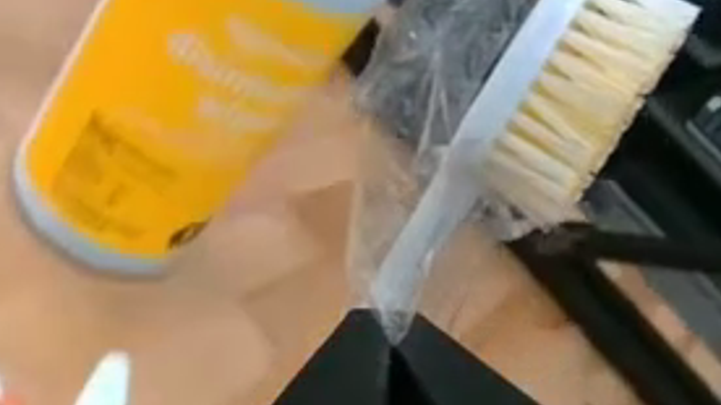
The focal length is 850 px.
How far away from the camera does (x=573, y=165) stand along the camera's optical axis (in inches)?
4.19

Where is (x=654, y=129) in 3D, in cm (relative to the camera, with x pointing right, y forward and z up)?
(35.4, 105.1, 8.9)

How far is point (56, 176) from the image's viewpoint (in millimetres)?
401

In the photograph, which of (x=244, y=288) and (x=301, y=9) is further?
(x=244, y=288)

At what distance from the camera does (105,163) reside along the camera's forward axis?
0.39 metres

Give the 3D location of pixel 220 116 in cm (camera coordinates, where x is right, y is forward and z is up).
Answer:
(-6.2, 36.8, 3.8)

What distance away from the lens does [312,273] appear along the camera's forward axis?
21.10 inches

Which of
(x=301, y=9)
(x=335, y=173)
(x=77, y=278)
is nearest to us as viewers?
(x=301, y=9)

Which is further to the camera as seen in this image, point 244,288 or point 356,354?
point 244,288

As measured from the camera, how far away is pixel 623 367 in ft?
2.29

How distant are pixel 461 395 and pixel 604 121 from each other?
43 millimetres

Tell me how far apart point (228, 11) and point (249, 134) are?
0.07 meters

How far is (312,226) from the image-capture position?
570 mm

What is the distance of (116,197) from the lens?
396 mm

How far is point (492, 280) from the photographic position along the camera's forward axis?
0.67 meters

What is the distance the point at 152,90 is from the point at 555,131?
284 mm

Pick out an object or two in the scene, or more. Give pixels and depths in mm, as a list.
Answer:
- white toothbrush [518,87]: 104 mm

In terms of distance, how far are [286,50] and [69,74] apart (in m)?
0.11
